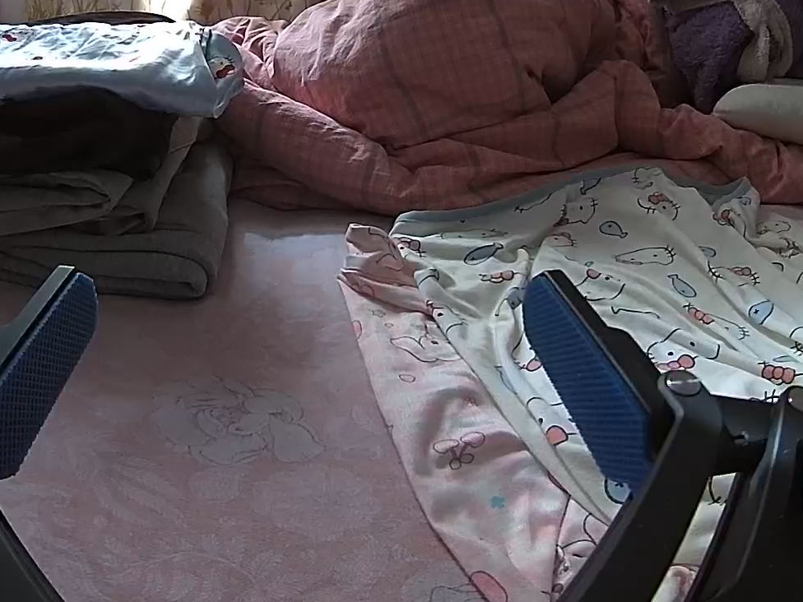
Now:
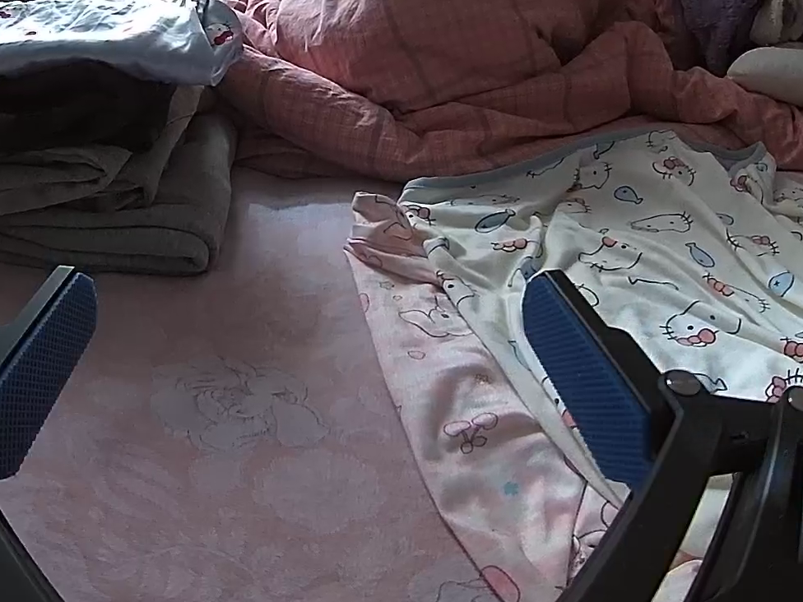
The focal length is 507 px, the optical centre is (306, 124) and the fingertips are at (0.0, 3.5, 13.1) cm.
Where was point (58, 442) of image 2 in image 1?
[62, 452]
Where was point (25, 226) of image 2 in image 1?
[27, 247]
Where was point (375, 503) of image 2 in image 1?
[369, 513]
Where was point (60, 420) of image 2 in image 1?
[63, 432]
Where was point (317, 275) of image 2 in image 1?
[311, 302]
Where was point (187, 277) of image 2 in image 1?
[186, 301]
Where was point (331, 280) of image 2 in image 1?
[325, 307]
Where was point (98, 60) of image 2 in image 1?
[105, 88]
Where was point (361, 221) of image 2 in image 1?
[355, 252]
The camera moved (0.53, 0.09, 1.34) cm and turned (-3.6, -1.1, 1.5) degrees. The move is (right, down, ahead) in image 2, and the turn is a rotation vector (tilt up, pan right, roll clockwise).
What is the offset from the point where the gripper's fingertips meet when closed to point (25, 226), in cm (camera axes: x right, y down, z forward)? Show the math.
Same point in image 1: (27, 247)
Lens distortion: noticeable, but triangulation still works here
Corrected for the turn = (27, 247) rotated by (3.6, 1.1, -1.5) degrees = (46, 220)
Disparity in x = 46 - 25 = 21 px
Pixels from centre = 46 - 306 = -260 px
Depth = (focal length * move right - pixels from centre * move ahead) / disparity = (507 * 0.53 - (-260) * 1.34) / 21 = (268.71 - (-348.4)) / 21 = 617.11 / 21 = 29.4 cm
Right of the camera ~ -18.7 cm
Down from the camera ~ 6.8 cm
Offset = (right, down, depth) - fingertips = (-18.7, 6.8, 29.4) - (0.0, 3.5, 13.1) = (-18.7, 3.3, 16.3) cm
Would the fingertips close on that exact spot? no
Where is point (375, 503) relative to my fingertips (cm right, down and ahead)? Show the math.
Same point in image 1: (369, 513)
Lens distortion: too large to triangulate
Estimated depth ~ 13.7 cm
Right of the camera ~ 2.4 cm
Down from the camera ~ 13.0 cm
Offset = (right, down, depth) - fingertips = (2.4, 13.0, 13.7) - (0.0, 3.5, 13.1) = (2.4, 9.5, 0.6) cm
Would the fingertips close on that exact spot? no
